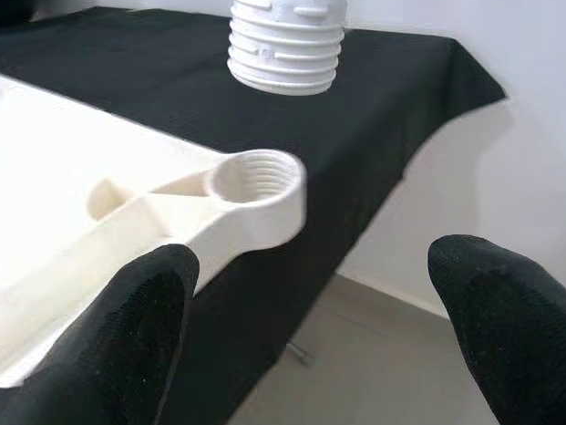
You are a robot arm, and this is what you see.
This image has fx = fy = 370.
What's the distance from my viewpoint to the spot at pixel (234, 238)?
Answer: Close to 19 centimetres.
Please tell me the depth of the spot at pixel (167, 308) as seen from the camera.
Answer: The spot at pixel (167, 308) sits about 8 centimetres away.
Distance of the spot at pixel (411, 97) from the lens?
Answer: About 41 centimetres.
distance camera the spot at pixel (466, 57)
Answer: Roughly 49 centimetres.
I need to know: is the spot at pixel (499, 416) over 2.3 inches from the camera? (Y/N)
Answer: Y
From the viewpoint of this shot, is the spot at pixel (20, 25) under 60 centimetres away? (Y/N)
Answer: N
